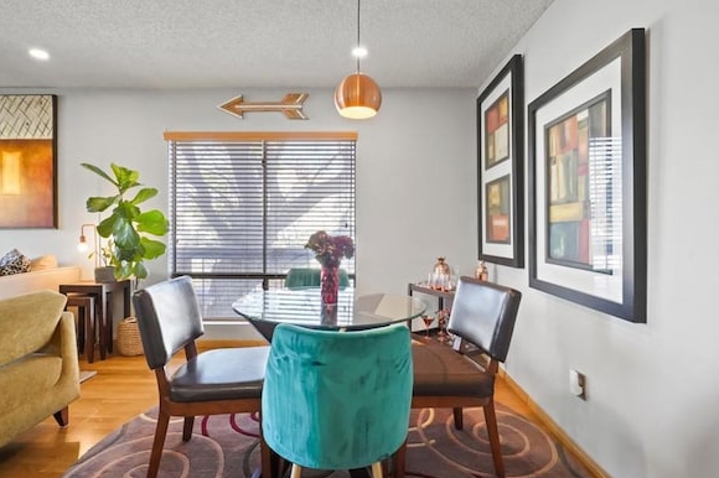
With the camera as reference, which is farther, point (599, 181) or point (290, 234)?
point (290, 234)

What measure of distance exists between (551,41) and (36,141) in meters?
4.47

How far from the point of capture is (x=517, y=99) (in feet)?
8.55

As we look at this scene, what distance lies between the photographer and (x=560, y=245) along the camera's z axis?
2.05 m

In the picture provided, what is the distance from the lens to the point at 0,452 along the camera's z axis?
77.4 inches

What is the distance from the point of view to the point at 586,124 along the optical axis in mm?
1789

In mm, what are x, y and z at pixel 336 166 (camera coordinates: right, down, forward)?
(-221, -697, 3642)

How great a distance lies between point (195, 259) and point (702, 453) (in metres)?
3.69

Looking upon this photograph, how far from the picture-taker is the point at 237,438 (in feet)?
6.83

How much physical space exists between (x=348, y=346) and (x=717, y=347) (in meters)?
1.16

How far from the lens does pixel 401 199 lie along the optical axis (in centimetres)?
364

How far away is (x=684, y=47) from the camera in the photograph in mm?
1301

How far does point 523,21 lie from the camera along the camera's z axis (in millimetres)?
2428

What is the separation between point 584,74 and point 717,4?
63 cm

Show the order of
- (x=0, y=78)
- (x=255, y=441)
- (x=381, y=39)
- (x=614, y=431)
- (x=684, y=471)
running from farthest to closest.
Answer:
(x=0, y=78)
(x=381, y=39)
(x=255, y=441)
(x=614, y=431)
(x=684, y=471)

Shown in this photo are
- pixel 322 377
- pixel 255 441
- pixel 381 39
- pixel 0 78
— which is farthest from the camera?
pixel 0 78

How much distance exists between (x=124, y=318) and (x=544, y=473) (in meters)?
3.62

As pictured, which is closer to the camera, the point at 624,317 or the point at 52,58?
the point at 624,317

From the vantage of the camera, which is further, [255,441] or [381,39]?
[381,39]

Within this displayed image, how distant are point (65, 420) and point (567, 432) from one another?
2868 mm

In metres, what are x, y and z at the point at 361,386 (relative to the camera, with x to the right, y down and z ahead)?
(0.01, 0.43, 1.10)

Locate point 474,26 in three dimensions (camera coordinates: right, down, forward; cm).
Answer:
(75, -139, 249)

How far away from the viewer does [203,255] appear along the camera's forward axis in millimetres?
3672
